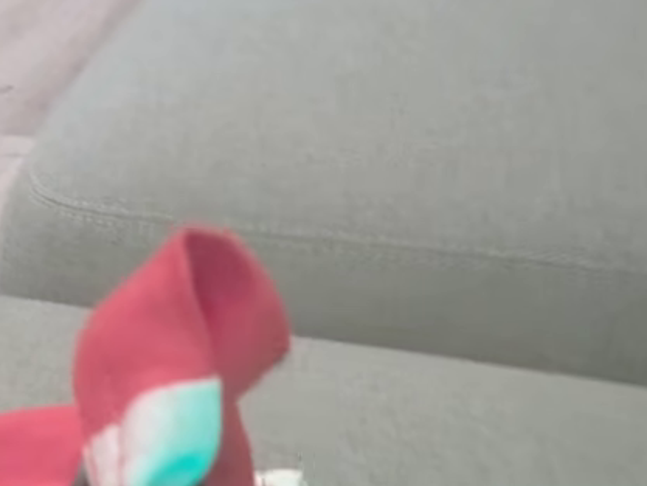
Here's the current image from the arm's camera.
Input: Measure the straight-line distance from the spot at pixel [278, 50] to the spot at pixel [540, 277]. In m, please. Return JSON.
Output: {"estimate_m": 0.216}
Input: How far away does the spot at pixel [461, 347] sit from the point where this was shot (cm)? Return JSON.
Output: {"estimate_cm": 41.7}
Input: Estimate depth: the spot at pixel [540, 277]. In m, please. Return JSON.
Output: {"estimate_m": 0.401}
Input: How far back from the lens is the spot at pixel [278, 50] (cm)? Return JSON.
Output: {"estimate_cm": 50.9}
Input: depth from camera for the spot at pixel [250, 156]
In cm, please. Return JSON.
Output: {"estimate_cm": 43.5}
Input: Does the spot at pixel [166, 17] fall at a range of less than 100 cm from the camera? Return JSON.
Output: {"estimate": true}
